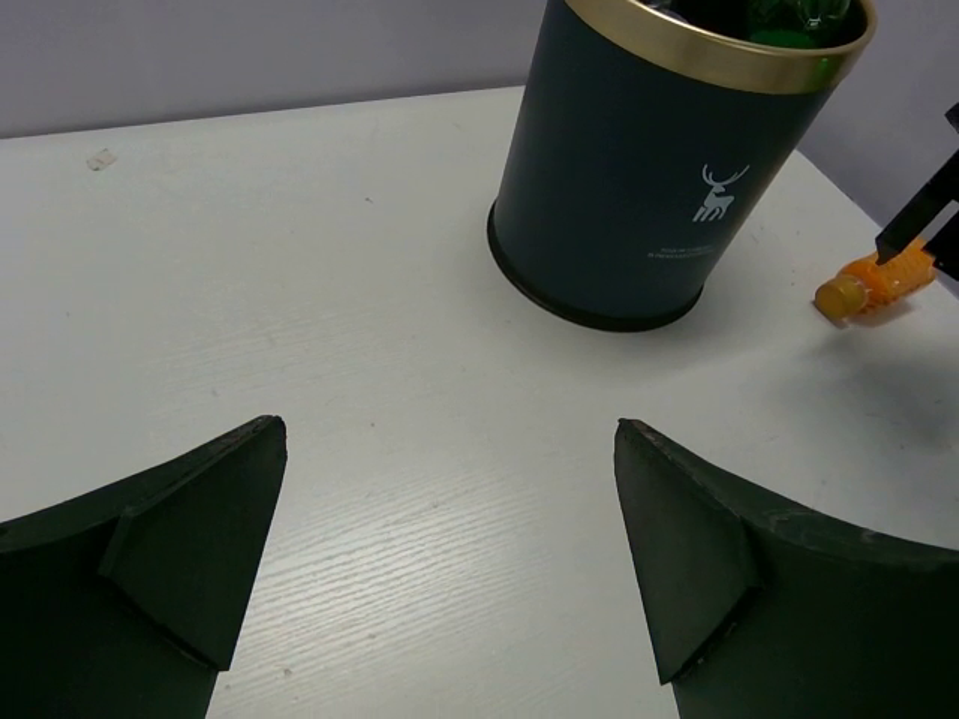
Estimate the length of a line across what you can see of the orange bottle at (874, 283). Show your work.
Real size ≈ 5.1 cm
Endpoints: (865, 259), (883, 306)
Size in the image = √((883 − 865)² + (306 − 259)²) = 50 px
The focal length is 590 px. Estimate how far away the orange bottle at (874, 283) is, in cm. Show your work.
Distance = focal length × real size / size in the image = 590 × 5.1 / 50 = 60.2 cm
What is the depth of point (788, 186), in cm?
73.1
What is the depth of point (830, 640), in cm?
5.8
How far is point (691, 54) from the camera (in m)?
0.350
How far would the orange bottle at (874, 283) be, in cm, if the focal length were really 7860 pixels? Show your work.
Distance = focal length × real size / size in the image = 7860 × 5.1 / 50 = 801.7 cm
